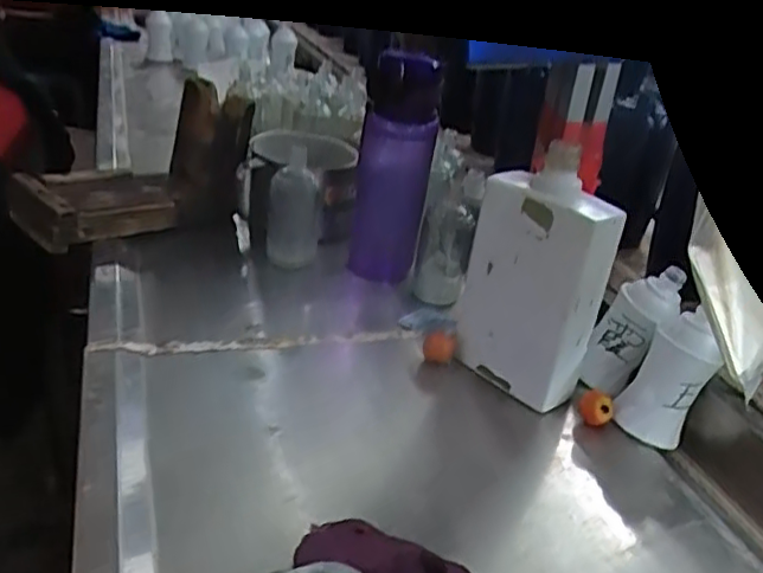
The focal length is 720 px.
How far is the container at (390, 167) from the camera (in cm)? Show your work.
Edges: (409, 52), (381, 281)
True size: about 23.1 cm
Apparent size = sqrt((409 - 381)^2 + (281 - 52)^2) = 231 px
Depth = focal length * true size / apparent size = 720 * 23.1 / 231 = 72.0 cm
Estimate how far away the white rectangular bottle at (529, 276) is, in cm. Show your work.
Edges: (577, 144), (506, 393)
True size: about 21.3 cm
Apparent size = sqrt((577 - 506)^2 + (393 - 144)^2) = 259 px
Depth = focal length * true size / apparent size = 720 * 21.3 / 259 = 59.2 cm
